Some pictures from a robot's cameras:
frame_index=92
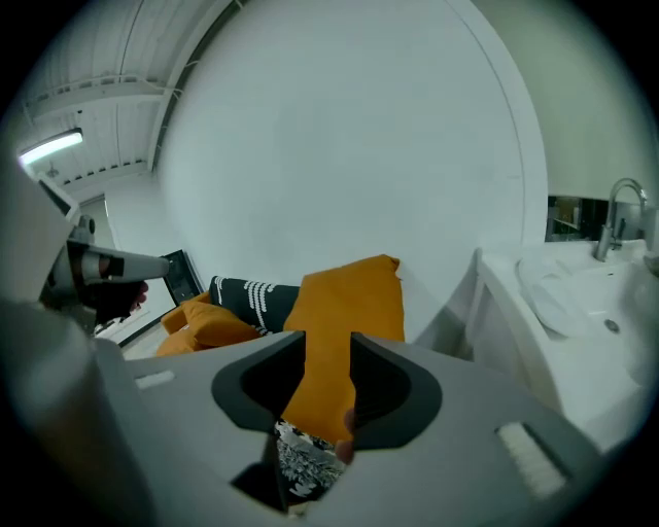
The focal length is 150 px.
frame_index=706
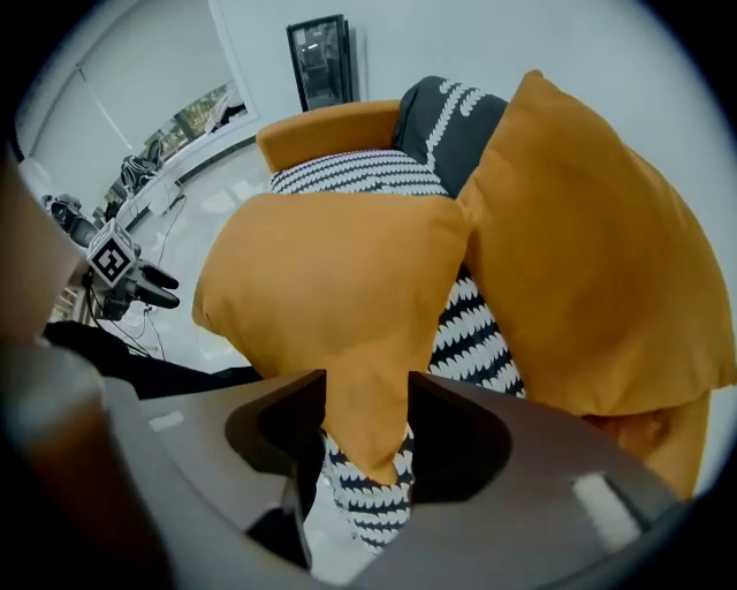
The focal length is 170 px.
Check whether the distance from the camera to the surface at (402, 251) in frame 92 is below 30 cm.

No

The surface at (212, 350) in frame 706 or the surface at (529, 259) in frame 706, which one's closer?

surface at (529, 259) in frame 706

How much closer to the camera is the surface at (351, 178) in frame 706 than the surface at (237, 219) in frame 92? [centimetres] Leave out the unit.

33.6

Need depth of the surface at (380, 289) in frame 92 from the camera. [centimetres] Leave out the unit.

38.1

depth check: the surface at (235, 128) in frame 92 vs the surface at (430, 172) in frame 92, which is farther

surface at (235, 128) in frame 92

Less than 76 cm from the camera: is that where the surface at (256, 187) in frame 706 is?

No

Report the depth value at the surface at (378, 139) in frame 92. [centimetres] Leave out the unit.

36.5

